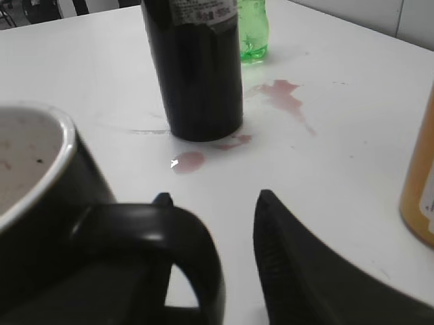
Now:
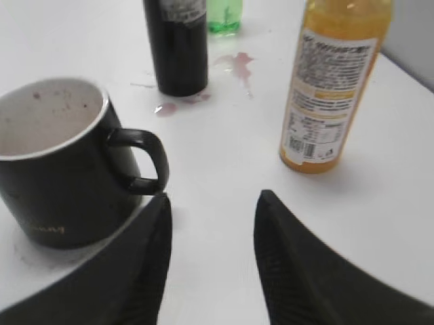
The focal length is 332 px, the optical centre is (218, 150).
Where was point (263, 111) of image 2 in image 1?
[339, 151]
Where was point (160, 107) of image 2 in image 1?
[178, 160]
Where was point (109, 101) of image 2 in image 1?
[79, 143]
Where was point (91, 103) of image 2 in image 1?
[49, 155]
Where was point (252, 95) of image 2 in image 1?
[313, 131]
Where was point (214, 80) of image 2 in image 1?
[252, 116]
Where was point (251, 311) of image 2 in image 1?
out of view
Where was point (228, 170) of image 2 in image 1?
hidden
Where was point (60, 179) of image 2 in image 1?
out of view
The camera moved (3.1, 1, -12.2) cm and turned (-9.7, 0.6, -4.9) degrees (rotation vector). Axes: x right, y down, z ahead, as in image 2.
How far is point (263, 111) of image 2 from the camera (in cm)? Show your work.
In image 1: (339, 151)
Lens distortion: small
Corrected for the turn = (339, 151) rotated by (9.7, -0.6, 4.9) degrees = (338, 105)
Disparity in x = 338 − 263 = 75 px
Pixels from centre = 338 − 218 = 120 px
Depth = (focal length × move right − pixels from centre × move ahead) ÷ disparity = (332 × 3.1 − 120 × (-12.2)) ÷ 75 = (1029.2 − (-1464)) ÷ 75 = 2493.2 ÷ 75 = 33.2 cm
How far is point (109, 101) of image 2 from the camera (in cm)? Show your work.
In image 1: (79, 143)
Lens distortion: small
Corrected for the turn = (79, 143) rotated by (9.7, -0.6, 4.9) degrees = (75, 73)
Disparity in x = 75 − 109 = -34 px
Pixels from centre = 75 − 218 = -143 px
Depth = (focal length × move right − pixels from centre × move ahead) ÷ disparity = (332 × 3.1 − (-143) × (-12.2)) ÷ (-34) = (1029.2 − 1744.6) ÷ (-34) = -715.4 ÷ (-34) = 21.0 cm
